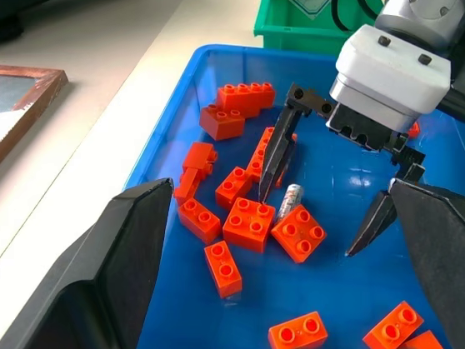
the small orange brick at (226,276) how wide
Measure in millimeters. Format: JSON
=> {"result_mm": 15}
What is the length of the small orange brick at (226,276) at its widest or tallest, whichever is longer? Measure in millimeters. Format: JSON
=> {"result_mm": 31}
